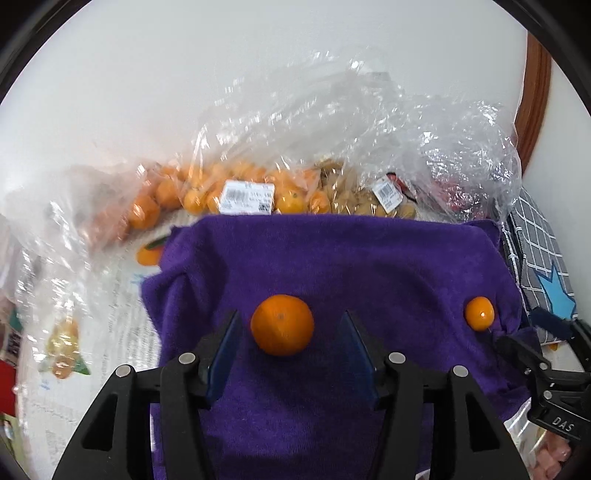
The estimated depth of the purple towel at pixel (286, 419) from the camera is 120 mm.
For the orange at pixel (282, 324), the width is 41 mm.
